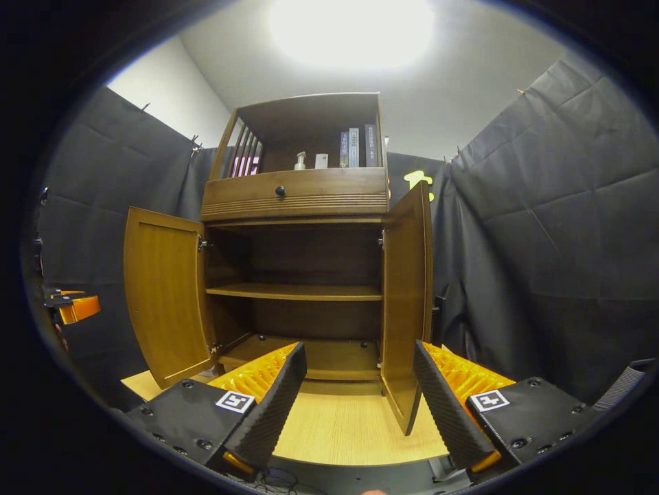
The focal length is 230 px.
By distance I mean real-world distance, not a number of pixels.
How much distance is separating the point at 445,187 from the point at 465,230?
47.0cm

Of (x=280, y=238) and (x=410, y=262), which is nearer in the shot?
(x=410, y=262)

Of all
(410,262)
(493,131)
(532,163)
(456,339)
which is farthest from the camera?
(456,339)

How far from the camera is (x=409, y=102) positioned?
4.411 feet

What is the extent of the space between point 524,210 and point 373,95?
77.4 centimetres

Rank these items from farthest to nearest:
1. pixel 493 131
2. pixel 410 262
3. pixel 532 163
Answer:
pixel 493 131
pixel 532 163
pixel 410 262

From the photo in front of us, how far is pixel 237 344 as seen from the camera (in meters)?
0.70

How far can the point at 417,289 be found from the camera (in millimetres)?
285

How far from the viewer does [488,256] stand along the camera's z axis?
92.7 cm

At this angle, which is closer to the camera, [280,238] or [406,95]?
[280,238]

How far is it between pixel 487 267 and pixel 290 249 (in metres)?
0.97

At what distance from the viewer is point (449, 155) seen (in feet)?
4.87

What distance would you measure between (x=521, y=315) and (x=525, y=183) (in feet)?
2.07

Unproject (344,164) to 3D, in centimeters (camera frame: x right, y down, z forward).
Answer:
(4.4, -32.1, 70.9)

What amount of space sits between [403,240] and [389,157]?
1.38 m

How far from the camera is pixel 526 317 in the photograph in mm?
585

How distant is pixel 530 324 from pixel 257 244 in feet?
3.95

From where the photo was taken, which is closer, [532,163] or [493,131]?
[532,163]

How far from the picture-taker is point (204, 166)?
3.846ft

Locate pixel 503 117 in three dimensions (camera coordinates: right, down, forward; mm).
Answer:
(829, -760, 657)

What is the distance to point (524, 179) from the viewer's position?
1.971 ft

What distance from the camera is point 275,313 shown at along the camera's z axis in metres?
0.90

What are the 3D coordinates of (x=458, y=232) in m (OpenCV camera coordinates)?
(0.823, -0.119, 1.249)
